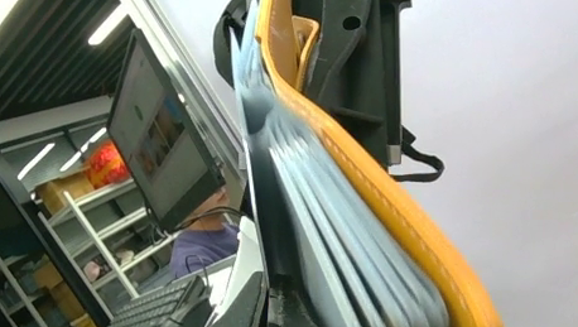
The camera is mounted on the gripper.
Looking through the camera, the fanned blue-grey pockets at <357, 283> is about 5 inches away.
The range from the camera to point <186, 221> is 31 inches.
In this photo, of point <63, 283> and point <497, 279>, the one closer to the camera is point <497, 279>.
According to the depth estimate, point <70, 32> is 158 inches from the camera.
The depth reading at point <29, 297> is 172 inches.
